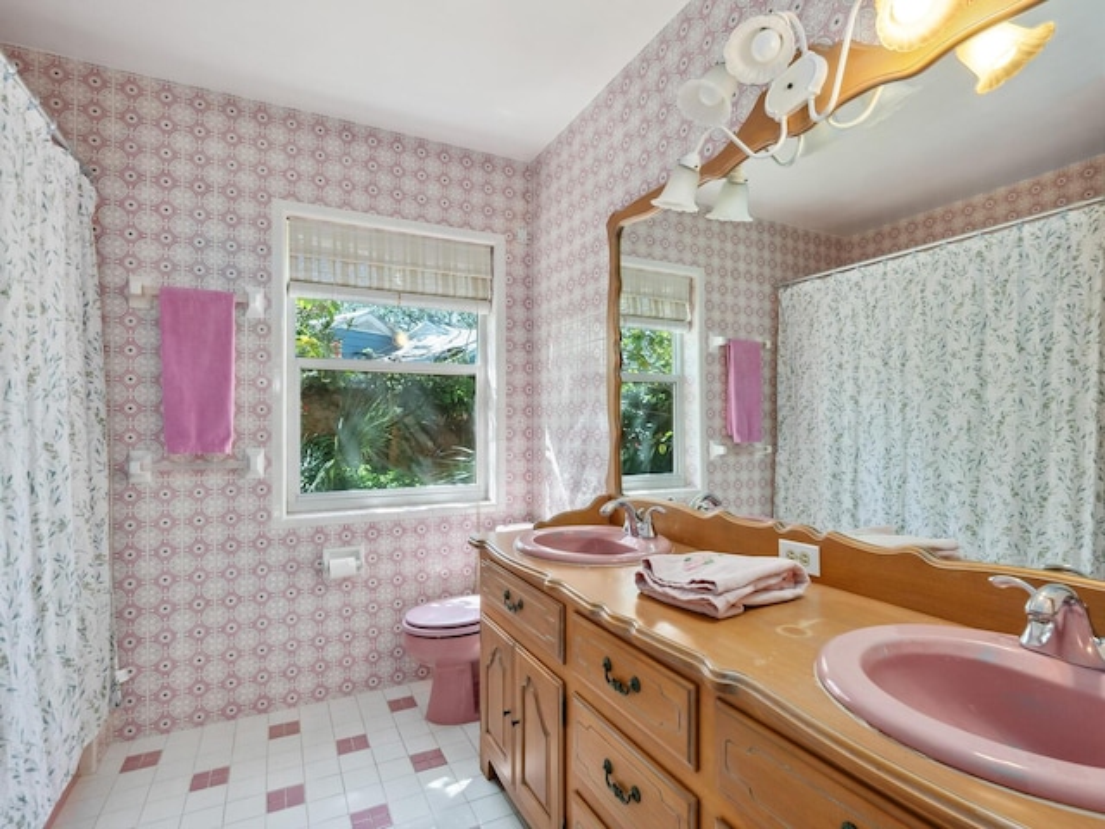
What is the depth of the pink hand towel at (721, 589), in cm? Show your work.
Edges: (635, 579), (805, 592)
True size: about 36.1 cm
Size in pixels = sqrt((805 - 635)^2 + (592 - 579)^2) = 170 px
Focal length: about 560 px
Depth = focal length * true size / size in pixels = 560 * 36.1 / 170 = 118.9 cm
